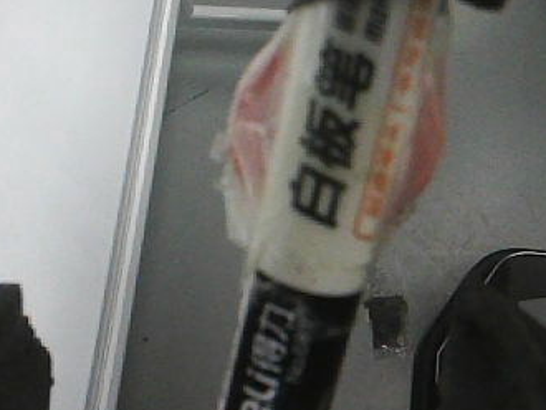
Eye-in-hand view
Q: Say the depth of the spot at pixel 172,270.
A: 112.7 cm
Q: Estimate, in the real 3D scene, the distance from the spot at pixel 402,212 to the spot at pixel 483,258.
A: 102.1 cm
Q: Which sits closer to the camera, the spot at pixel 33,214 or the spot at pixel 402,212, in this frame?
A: The spot at pixel 402,212
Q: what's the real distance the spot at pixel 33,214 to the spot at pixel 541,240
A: 89.8 cm
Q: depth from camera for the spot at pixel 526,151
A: 116.7 cm
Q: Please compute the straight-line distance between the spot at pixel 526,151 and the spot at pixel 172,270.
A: 52.9 cm
